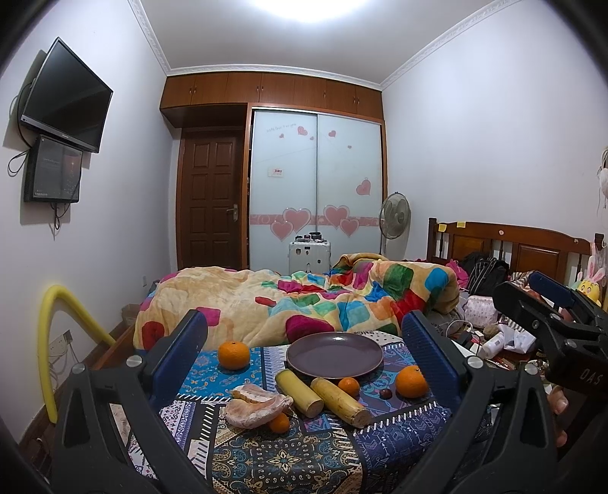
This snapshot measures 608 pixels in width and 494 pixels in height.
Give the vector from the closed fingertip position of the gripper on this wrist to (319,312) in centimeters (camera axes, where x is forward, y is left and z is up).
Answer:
(66.6, -5.0, -20.2)

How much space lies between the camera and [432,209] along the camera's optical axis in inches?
69.36

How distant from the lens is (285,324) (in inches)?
26.32

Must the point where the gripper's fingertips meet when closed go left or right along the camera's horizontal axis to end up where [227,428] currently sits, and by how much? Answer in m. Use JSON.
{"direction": "left", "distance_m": 0.108}

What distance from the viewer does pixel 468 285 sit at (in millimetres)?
1089

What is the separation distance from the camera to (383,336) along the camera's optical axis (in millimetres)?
518

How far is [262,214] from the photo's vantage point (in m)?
2.263

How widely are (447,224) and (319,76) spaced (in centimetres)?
204.8

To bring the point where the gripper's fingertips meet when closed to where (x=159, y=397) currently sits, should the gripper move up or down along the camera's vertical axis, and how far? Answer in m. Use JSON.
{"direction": "down", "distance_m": 0.018}

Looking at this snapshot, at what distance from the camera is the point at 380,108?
7.712ft

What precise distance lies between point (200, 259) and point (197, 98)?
190.3 centimetres

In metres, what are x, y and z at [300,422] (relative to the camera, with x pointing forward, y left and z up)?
(0.262, 0.006, -0.251)

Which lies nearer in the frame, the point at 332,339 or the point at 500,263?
the point at 332,339

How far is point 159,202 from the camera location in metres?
2.256

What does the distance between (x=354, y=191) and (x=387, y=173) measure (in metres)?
0.463

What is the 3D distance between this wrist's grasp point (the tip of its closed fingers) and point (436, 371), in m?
0.080

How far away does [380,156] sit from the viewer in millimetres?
2429

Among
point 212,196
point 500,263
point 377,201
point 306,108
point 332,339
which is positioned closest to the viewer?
point 332,339

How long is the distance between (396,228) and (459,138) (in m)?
0.984

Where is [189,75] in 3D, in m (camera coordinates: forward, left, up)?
(1.840, 1.286, 1.879)

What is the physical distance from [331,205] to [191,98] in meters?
1.924

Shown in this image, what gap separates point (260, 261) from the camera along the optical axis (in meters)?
2.295

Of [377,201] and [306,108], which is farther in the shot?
[377,201]

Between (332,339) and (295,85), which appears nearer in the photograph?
(332,339)

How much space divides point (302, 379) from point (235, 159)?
2.787 m

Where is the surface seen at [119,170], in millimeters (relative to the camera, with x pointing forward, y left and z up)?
(1307, 1433, 581)

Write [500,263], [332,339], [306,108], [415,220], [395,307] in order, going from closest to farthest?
[332,339], [395,307], [500,263], [415,220], [306,108]
